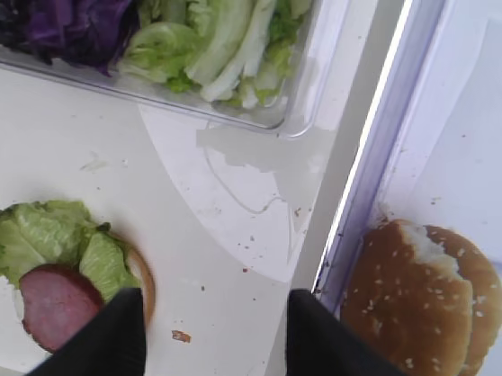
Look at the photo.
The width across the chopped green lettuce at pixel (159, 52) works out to 1.2 inches.
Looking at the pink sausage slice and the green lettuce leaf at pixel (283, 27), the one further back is the pink sausage slice.
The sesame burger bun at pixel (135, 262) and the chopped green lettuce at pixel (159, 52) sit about 4.9 inches from each other.
